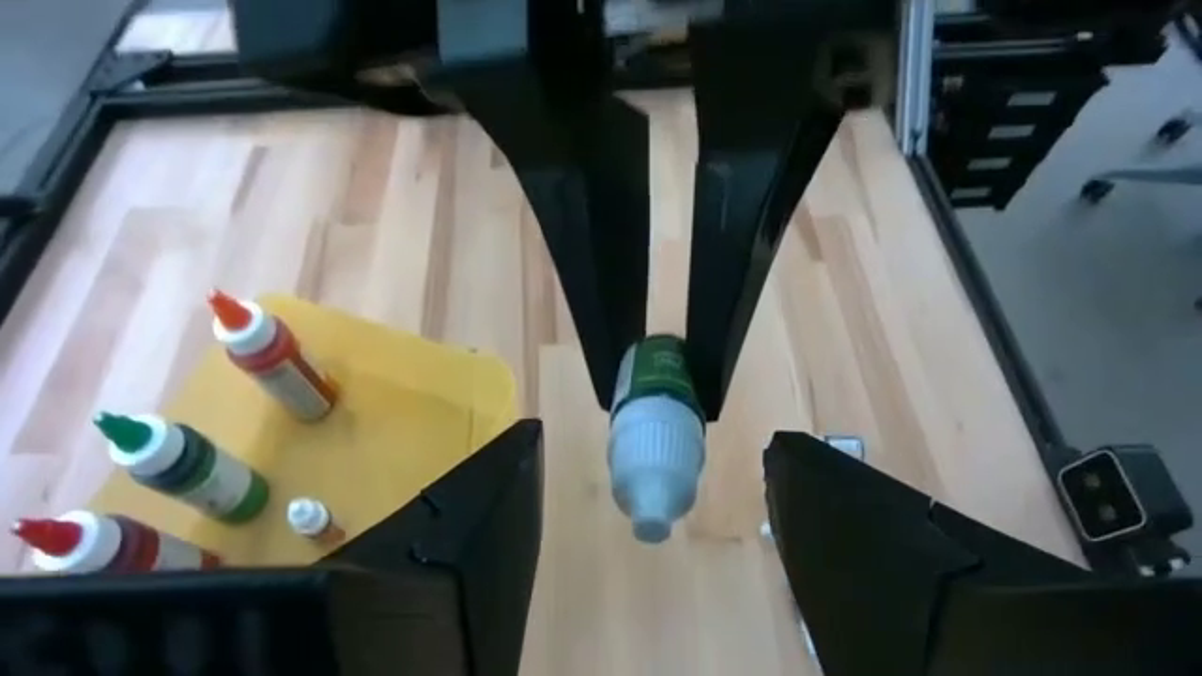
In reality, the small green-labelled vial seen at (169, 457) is 3.4 centimeters wide.
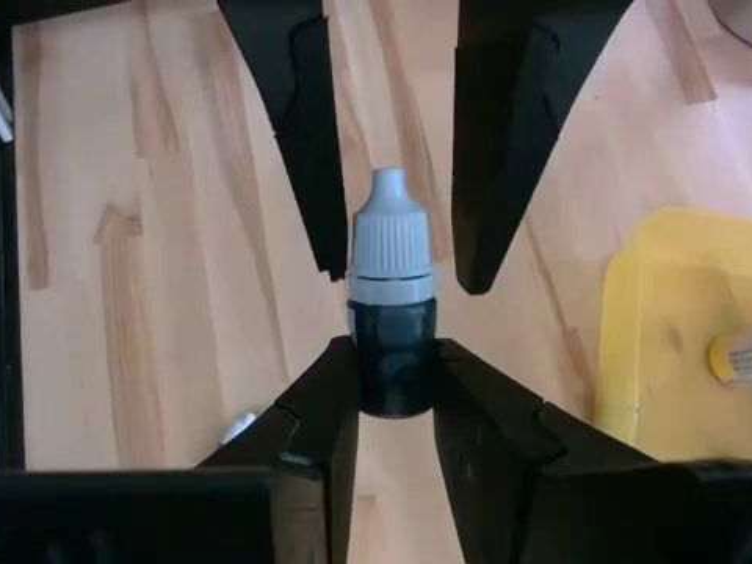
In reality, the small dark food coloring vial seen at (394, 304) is 1.6 centimeters wide.
